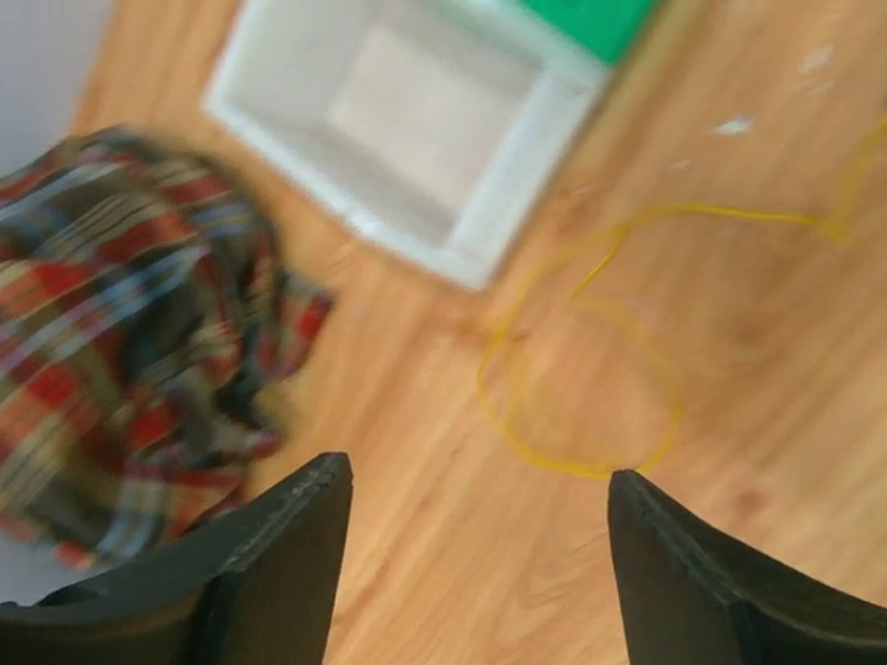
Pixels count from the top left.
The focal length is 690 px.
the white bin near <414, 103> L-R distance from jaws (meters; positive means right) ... -0.043
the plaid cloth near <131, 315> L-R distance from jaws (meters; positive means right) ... -0.216
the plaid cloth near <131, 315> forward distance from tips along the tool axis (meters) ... 0.219
